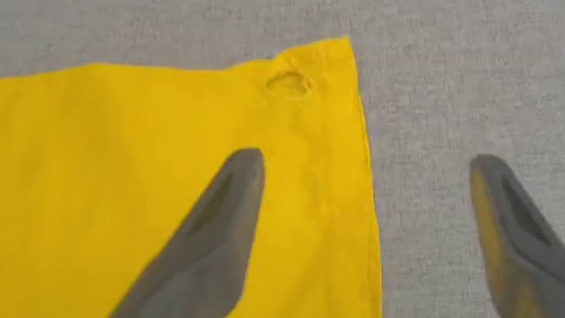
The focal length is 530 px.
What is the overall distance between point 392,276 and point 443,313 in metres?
0.024

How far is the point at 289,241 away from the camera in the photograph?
218mm

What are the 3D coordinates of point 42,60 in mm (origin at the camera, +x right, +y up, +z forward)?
(-120, 50, 276)

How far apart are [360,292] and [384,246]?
2.1cm

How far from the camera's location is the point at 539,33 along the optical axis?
0.773 feet

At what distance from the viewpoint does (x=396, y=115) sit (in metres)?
0.232

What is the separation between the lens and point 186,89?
9.84 inches

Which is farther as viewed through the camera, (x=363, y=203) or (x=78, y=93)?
(x=78, y=93)

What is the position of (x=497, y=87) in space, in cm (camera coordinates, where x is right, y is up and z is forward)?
(9.8, 3.2, 22.9)

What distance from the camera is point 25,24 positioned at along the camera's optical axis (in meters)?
0.289

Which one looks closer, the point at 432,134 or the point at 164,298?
the point at 164,298

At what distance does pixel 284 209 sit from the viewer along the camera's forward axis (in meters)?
0.223

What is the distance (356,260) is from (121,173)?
11.0 centimetres

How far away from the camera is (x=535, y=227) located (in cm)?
8.2

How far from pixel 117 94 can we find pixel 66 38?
5.4cm

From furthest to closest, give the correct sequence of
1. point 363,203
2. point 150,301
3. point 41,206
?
point 41,206
point 363,203
point 150,301

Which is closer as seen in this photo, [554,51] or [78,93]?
[554,51]

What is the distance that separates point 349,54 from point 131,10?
0.393ft

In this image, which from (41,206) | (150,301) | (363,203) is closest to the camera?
(150,301)

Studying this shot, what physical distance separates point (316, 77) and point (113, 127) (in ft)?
0.310

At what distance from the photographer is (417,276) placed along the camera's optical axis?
8.22 inches

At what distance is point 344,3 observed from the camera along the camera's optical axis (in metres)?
0.260

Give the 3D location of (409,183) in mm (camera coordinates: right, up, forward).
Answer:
(54, -10, 220)
